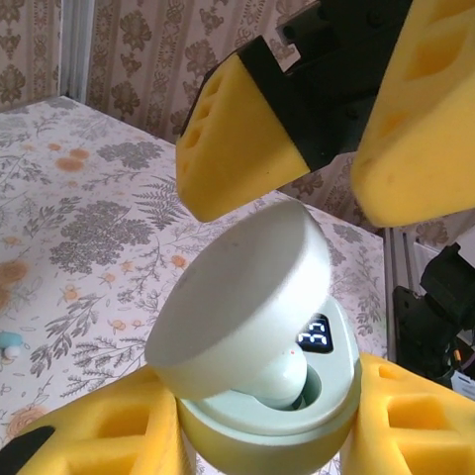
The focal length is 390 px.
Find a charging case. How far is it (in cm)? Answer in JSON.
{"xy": [260, 294], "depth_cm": 6.4}
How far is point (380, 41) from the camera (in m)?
0.133
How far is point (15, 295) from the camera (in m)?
0.384
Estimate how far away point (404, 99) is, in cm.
7.3
